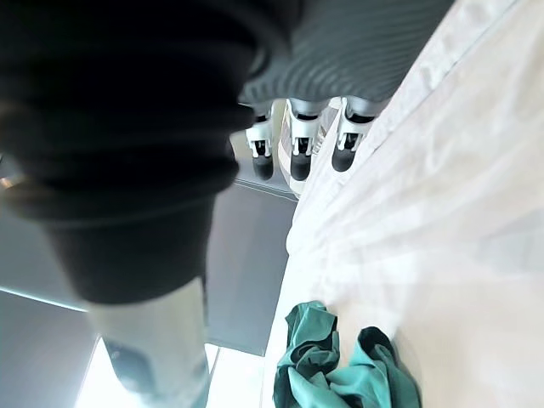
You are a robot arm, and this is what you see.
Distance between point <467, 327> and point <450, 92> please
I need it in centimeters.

Roughly 27.6 cm.

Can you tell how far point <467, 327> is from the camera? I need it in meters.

Roughly 0.204 m.

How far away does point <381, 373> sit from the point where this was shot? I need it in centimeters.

Roughly 23.4 cm.

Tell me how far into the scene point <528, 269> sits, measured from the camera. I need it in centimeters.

Roughly 16.8 cm.

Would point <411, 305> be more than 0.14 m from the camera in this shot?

Yep.

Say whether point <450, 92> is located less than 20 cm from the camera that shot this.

Nope.

